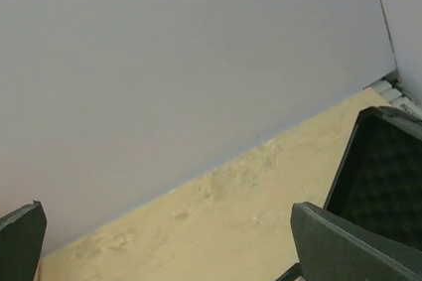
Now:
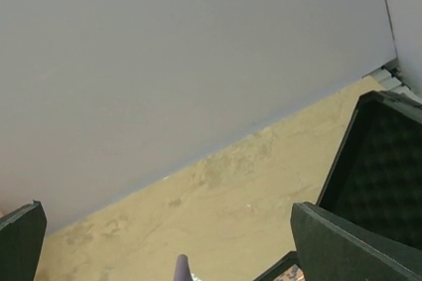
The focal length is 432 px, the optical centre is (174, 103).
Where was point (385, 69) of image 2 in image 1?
[386, 80]
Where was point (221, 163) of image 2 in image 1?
[227, 176]
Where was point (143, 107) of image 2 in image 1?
[149, 123]
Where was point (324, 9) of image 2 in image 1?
[323, 24]
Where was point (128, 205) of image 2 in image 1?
[135, 218]
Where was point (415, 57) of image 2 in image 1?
[414, 69]
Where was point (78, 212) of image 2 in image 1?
[87, 226]
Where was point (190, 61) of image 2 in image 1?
[194, 76]
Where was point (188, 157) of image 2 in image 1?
[193, 170]
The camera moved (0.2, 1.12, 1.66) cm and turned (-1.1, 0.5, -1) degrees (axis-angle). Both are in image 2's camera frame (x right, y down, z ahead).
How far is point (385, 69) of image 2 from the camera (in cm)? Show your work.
Match in image 1: (386, 80)
Lens distortion: small
Without the rotation = (386, 80) rotated by (1.1, -0.5, 1) degrees = (382, 75)
Shift in y = 75 - 69 = 6 px, too small to triangulate
Depth ~ 77.6 cm
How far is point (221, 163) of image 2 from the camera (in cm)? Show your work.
Match in image 1: (227, 176)
Lens distortion: small
Without the rotation = (227, 176) rotated by (1.1, -0.5, 1) degrees = (222, 168)
Shift in y = 168 - 163 = 5 px, too small to triangulate
Depth ~ 76.6 cm
